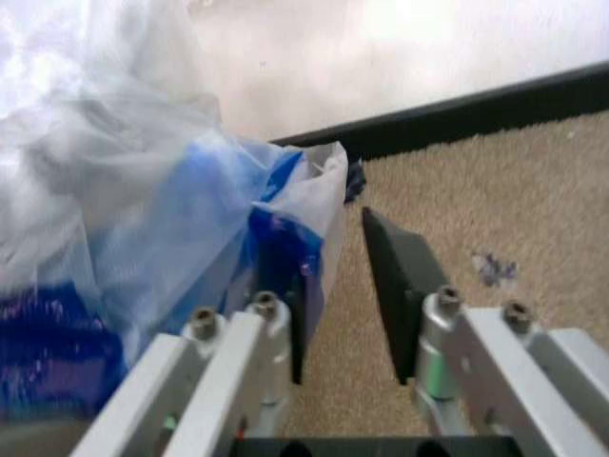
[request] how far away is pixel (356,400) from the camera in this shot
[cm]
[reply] Approximately 29.1 centimetres.
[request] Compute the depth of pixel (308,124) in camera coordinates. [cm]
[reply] Approximately 41.5 centimetres.
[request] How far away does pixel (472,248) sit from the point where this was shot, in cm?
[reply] Approximately 32.5 centimetres.
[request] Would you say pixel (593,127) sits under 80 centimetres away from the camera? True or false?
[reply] True.
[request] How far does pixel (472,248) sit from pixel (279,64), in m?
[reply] Approximately 0.268 metres.
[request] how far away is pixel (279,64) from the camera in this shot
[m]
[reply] Approximately 0.369 metres.
